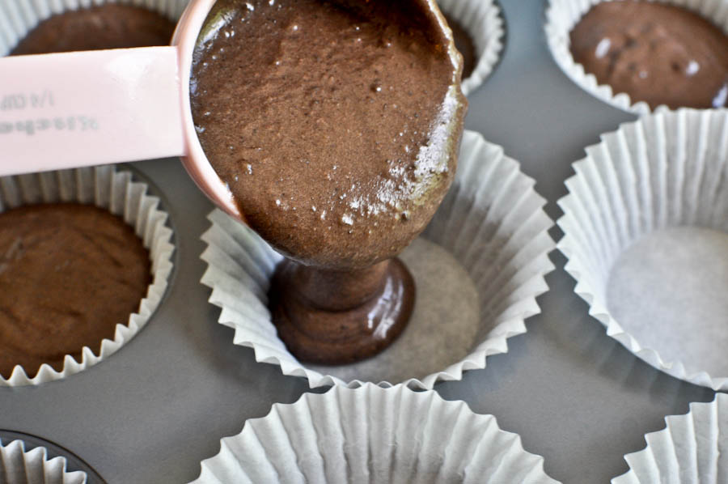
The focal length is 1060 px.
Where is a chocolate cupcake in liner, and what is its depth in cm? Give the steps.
Pixel: (444, 266)
Endpoints: (221, 322), (553, 247)
Apparent size = sqrt((553 - 221)^2 + (322 - 247)^2) = 340 px
Physical size: about 6.8 cm
Distance from the camera = focal length * physical size / apparent size = 1060 * 6.8 / 340 = 21.2 cm
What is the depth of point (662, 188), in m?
0.219
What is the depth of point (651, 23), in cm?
24.1
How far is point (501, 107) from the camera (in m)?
0.222
